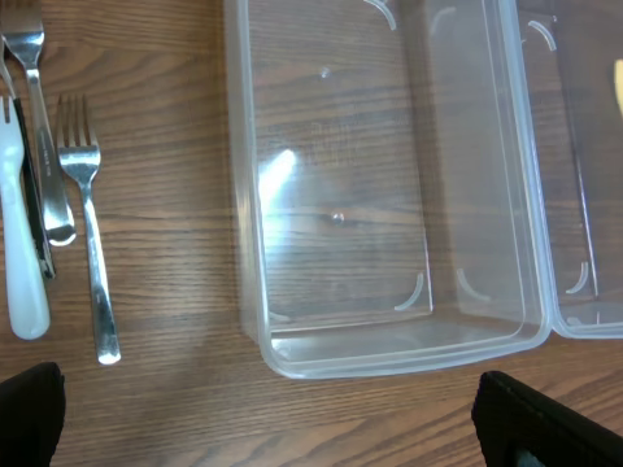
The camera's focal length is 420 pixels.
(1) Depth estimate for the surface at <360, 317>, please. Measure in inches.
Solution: 13.1 inches
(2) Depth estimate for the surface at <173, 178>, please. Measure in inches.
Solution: 11.5 inches
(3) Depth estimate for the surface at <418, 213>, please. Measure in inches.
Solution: 14.4 inches
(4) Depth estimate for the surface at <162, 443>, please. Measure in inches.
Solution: 10.5 inches
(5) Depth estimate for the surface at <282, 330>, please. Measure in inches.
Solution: 12.1 inches
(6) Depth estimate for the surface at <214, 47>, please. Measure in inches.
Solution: 12.5 inches
